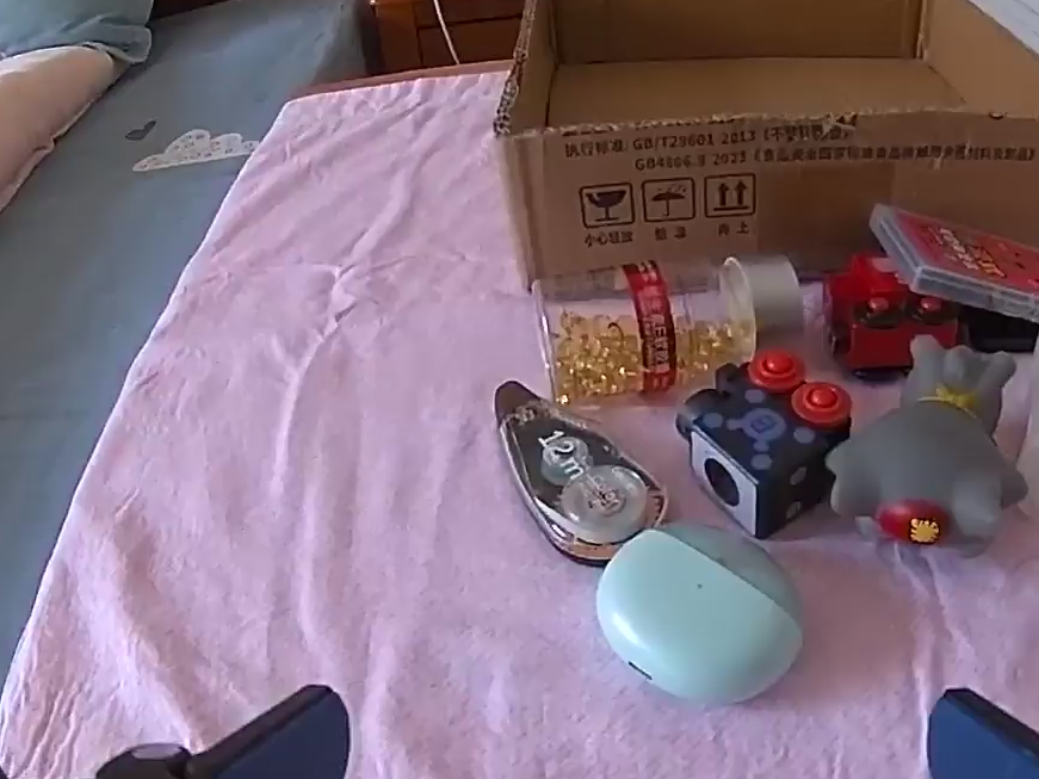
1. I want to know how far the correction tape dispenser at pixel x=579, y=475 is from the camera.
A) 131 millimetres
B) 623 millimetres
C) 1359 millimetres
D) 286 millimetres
D)
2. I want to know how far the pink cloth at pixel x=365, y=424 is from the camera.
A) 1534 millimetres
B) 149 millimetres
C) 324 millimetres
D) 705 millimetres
C)
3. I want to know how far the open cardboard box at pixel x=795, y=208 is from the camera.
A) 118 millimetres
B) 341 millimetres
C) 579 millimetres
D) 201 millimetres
B)
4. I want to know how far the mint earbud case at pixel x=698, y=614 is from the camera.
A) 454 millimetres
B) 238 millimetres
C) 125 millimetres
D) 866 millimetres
B)
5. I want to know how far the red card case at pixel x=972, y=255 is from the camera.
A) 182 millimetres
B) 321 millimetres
B)
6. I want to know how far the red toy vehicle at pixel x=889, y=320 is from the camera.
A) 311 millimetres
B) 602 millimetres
A)
